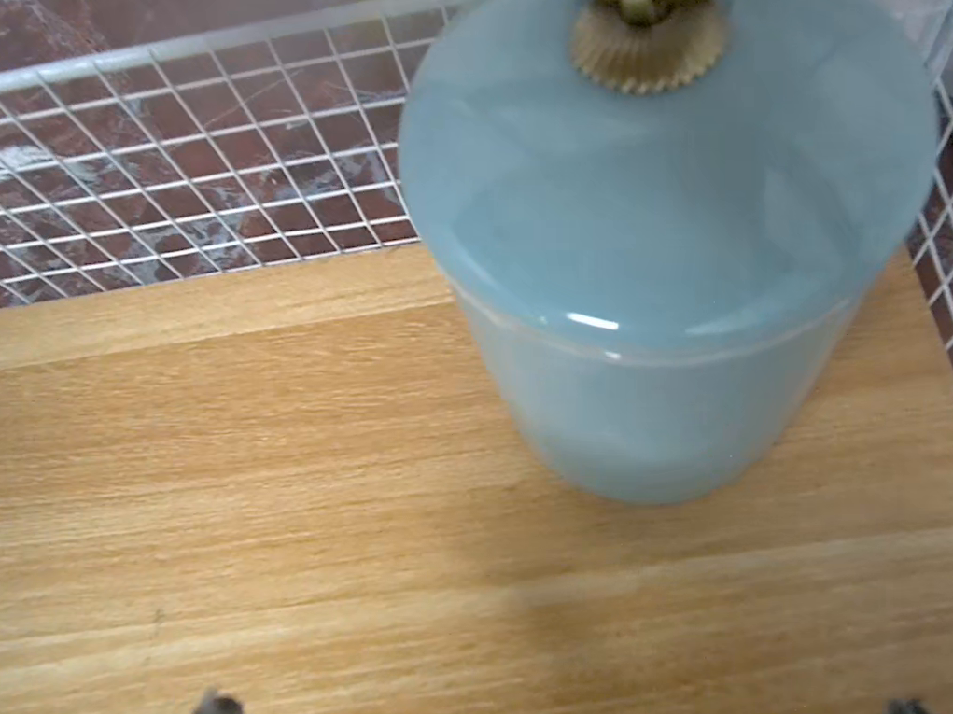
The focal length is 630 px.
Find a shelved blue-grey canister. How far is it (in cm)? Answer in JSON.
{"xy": [672, 115], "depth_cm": 9.0}
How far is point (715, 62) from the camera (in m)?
0.09
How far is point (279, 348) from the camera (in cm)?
18.9
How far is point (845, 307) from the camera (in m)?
0.09
